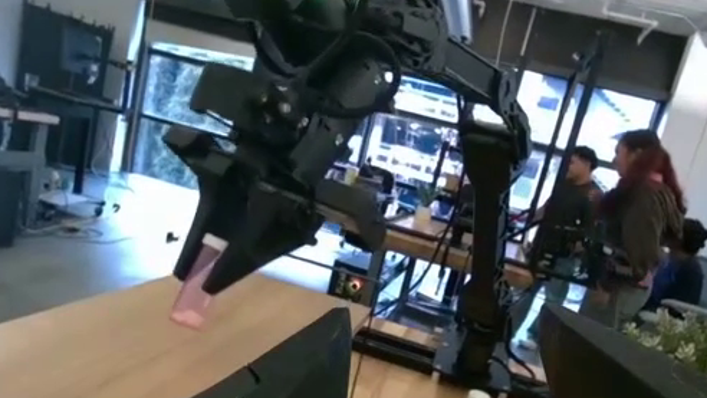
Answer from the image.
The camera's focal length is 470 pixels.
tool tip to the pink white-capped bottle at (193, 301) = 9.7 in.
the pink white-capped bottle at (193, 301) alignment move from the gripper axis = 5.9 in left / 3.3 in down.
